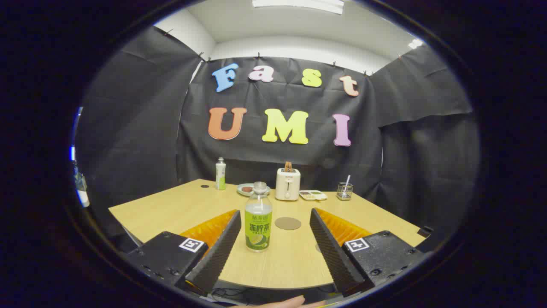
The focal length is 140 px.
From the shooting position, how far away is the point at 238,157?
979 mm

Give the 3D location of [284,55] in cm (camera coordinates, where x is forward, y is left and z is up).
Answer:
(103.7, -7.6, 119.9)

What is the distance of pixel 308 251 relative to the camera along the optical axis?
272mm

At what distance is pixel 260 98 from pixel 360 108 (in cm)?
88.1

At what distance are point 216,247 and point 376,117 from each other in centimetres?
141.2

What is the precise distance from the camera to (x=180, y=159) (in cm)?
92.3

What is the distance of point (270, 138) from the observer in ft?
3.290

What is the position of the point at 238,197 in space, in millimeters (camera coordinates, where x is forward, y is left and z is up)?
(664, 200, -242)

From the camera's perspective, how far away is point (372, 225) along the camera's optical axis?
1.171 ft

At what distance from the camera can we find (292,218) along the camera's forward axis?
48.5 centimetres

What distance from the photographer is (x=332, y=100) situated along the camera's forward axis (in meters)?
1.017

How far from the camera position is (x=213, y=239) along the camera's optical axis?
81 millimetres

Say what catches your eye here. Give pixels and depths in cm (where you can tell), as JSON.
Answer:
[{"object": "clear bottle", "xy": [258, 217]}, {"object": "round brown coaster", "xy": [288, 223], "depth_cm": 43.6}, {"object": "cream toaster", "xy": [288, 184], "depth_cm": 69.3}]

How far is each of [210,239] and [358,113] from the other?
1.300 metres

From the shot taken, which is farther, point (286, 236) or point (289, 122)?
point (289, 122)

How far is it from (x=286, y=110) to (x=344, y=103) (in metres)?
0.535

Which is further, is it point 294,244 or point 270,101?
point 270,101

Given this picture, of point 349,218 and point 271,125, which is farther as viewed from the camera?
point 271,125
